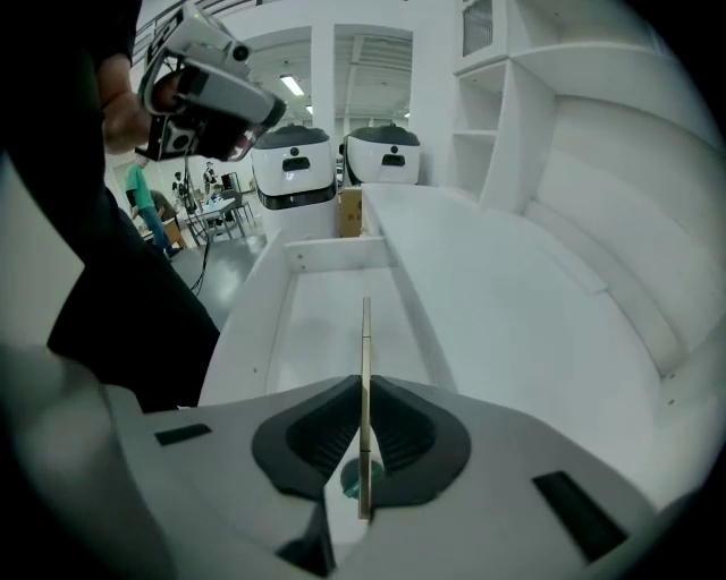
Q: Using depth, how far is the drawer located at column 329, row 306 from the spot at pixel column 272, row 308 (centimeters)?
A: 11.1
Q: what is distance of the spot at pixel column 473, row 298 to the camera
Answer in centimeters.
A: 18.7
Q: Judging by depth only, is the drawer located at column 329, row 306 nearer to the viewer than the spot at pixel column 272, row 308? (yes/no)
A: No
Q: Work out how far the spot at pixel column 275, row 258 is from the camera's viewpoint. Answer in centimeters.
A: 32.0
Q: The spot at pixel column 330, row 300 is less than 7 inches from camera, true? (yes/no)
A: No
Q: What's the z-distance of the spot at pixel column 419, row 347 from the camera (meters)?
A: 0.283
